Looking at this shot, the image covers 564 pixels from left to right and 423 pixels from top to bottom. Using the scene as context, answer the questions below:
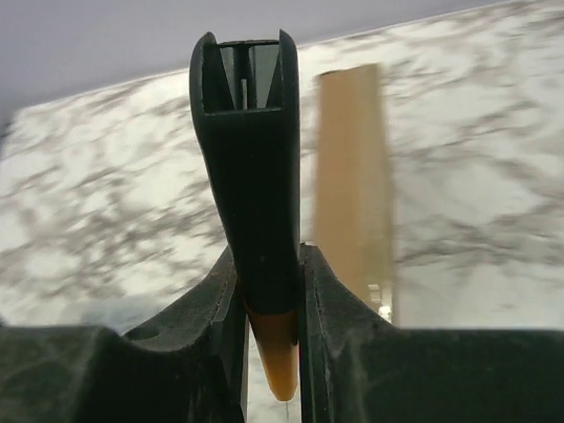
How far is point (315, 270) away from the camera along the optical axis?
0.367 feet

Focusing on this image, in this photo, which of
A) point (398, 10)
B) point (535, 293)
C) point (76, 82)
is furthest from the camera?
point (76, 82)

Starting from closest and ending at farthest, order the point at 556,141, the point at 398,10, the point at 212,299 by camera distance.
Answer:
the point at 212,299 < the point at 556,141 < the point at 398,10

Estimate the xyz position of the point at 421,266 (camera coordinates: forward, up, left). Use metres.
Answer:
(0.479, -0.065, -0.164)

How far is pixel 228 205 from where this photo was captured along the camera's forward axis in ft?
0.253

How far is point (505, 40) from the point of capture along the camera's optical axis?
1.871 ft

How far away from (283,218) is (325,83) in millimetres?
343

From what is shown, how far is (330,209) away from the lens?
1.110ft

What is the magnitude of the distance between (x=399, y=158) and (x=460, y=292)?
0.191 m

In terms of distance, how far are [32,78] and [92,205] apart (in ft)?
1.084

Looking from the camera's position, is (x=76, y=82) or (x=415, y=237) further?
(x=76, y=82)

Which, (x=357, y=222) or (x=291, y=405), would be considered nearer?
(x=357, y=222)

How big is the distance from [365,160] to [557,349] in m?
0.320

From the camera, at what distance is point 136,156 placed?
2.307ft

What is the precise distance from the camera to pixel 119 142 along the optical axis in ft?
2.394

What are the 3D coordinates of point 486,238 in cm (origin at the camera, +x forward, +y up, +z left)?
(46.8, -3.1, -23.8)

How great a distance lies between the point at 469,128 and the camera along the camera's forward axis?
531 millimetres

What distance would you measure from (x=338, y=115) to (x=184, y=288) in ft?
1.078

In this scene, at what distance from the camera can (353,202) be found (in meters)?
0.333

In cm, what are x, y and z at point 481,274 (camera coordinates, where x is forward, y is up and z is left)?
(45.4, -7.1, -22.5)

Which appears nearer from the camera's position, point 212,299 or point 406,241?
point 212,299

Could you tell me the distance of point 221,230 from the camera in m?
0.587
